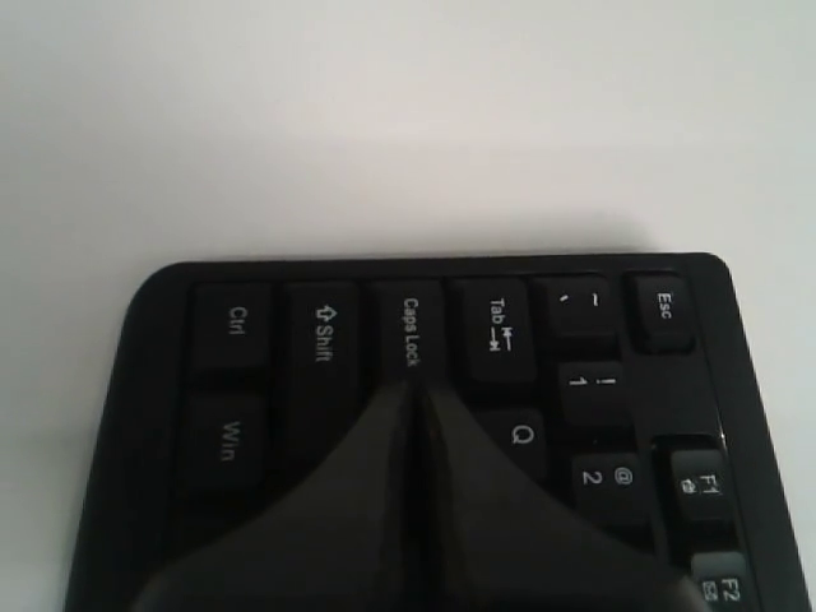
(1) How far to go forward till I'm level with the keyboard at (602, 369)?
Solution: 0.017 meters
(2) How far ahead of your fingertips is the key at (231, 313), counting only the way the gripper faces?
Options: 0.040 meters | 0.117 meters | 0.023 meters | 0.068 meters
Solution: 0.023 meters
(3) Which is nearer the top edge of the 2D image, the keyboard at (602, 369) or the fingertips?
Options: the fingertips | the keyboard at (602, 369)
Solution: the keyboard at (602, 369)
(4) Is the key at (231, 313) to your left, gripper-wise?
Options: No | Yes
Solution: Yes
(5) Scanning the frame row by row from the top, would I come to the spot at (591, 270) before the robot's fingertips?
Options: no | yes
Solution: yes
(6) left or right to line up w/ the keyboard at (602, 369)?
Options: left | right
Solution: right
